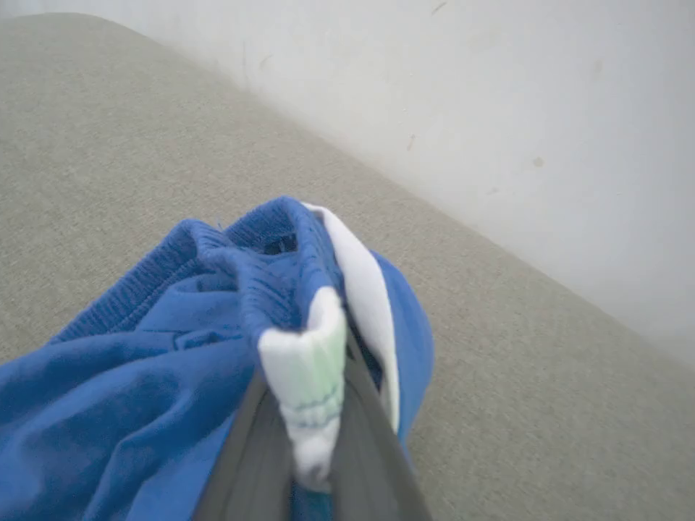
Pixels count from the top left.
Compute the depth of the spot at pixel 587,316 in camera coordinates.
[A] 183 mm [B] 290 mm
B

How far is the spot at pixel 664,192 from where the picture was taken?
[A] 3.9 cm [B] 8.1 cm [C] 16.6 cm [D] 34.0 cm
D

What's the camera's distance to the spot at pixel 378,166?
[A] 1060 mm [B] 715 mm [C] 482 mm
C

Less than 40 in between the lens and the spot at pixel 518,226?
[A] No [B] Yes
B

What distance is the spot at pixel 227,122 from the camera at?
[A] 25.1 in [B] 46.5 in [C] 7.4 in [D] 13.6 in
D

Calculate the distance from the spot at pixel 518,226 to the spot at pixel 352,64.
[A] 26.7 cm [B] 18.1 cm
A

